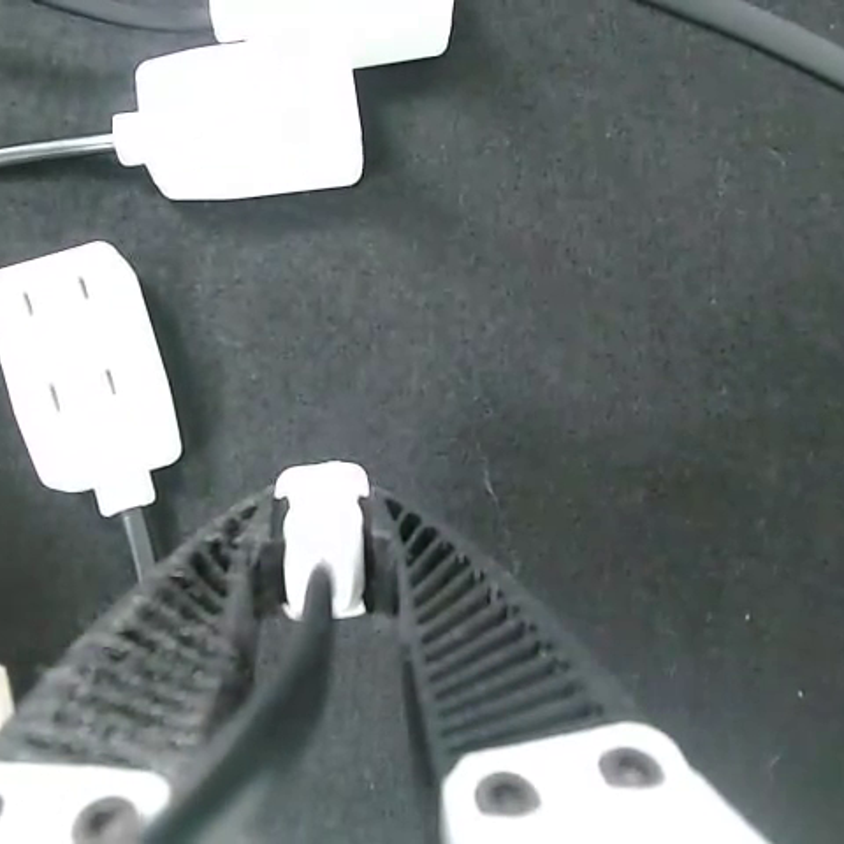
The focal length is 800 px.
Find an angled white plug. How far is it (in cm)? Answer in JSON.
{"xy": [67, 315], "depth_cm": 16.7}
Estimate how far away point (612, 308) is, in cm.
18.7
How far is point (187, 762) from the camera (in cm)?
7.9
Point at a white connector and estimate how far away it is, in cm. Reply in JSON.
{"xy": [255, 118], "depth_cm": 17.3}
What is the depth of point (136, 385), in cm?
16.6
